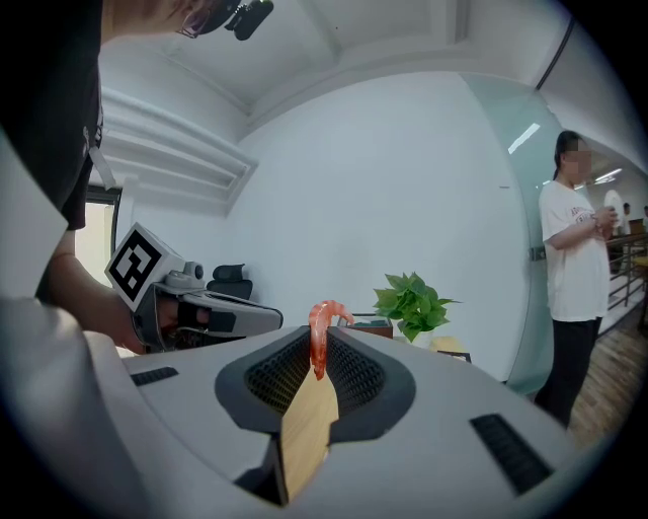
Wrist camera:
Prompt: Checking: how far is point (240, 140) from my camera right now, in inches? Return JSON.
Response: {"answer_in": 56}

Prompt: Where along the depth axis is the orange shrimp located at (321, 337), counting from the camera, in inches? Return JSON.
Response: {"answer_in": 4}

Prompt: Find the distance between point (319, 138) and the camera. Report lengths in inches. Return JSON.
Response: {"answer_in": 39}

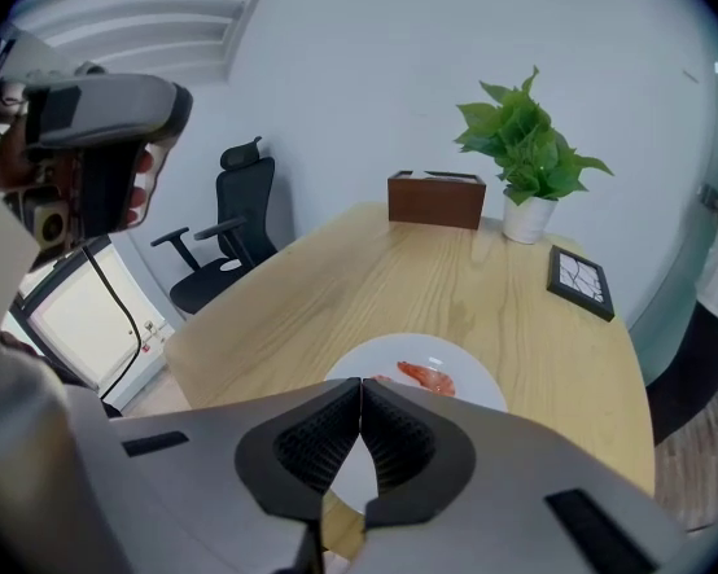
Prompt: Checking: how far is the shrimp located at (428, 376) from my camera right now, in inches? Return JSON.
Response: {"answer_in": 6}

Prompt: Where along the depth axis is the plate located at (472, 378), counting from the camera, in inches? Return JSON.
Response: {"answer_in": 6}

Prompt: Find the distance between point (403, 153) and the camera. Report lengths in inches. Return JSON.
Response: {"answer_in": 27}

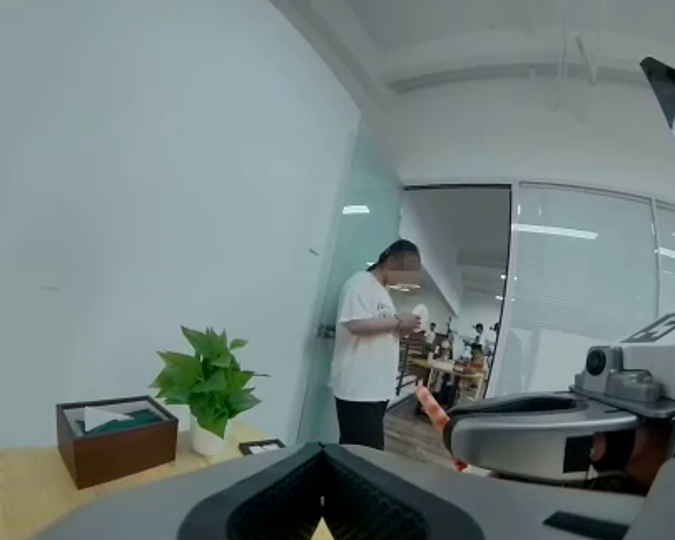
Prompt: Checking: how far is point (538, 224) from my camera right now, in inches? Return JSON.
Response: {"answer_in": 62}

Prompt: Where along the depth axis is point (114, 281), counting from the camera, in inches? Return JSON.
Response: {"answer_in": 23}

Prompt: Find the distance between point (304, 144) and the camera. Report lengths in inches. Return JSON.
Response: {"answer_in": 48}

